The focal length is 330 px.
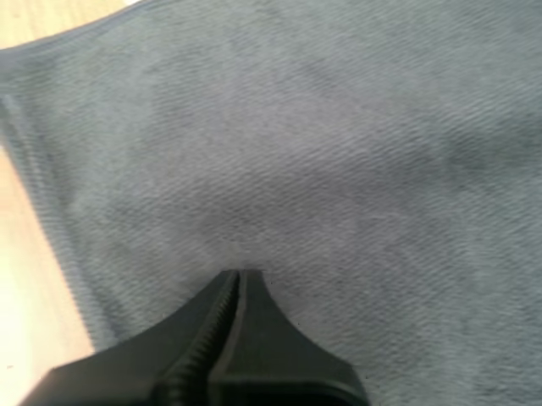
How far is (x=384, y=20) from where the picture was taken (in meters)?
0.150

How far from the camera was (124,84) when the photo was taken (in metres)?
0.141

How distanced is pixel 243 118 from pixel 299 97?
1.02 inches

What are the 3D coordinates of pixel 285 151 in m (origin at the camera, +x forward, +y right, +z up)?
(0.135, 0.004, 0.020)

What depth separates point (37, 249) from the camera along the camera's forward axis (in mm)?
129

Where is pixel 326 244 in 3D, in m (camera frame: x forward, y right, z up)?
(0.137, 0.021, -0.018)

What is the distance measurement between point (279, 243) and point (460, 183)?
8.0 cm

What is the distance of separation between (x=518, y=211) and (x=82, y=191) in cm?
18.1

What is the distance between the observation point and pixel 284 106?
141 millimetres

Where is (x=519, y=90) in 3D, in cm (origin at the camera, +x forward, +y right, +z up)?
(14.3, 10.6, 4.9)

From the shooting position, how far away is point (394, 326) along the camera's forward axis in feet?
0.436

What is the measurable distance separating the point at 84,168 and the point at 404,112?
13.6 centimetres

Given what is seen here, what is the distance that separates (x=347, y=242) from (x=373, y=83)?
0.071 m

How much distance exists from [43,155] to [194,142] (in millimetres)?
63

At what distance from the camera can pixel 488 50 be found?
14.8 centimetres

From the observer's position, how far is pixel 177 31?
14.6 centimetres

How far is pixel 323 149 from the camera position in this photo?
13.6 centimetres

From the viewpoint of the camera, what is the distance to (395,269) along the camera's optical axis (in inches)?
5.33
